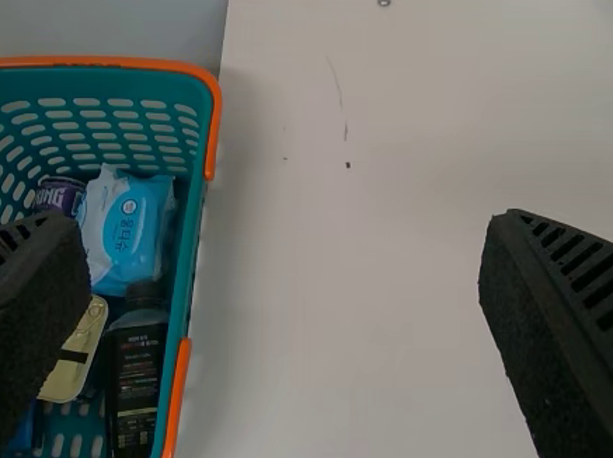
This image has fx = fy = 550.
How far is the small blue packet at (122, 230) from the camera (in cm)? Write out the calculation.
Actual span ≈ 13.1 cm
Edge pixels: (111, 294), (132, 175)
Span in the image = √((132 - 111)² + (294 - 175)²) = 121 px
Distance = focal length × actual span / span in the image = 550 × 13.1 / 121 = 59.5 cm
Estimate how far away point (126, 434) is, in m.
0.462
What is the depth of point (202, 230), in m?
0.467
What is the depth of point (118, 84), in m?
0.482
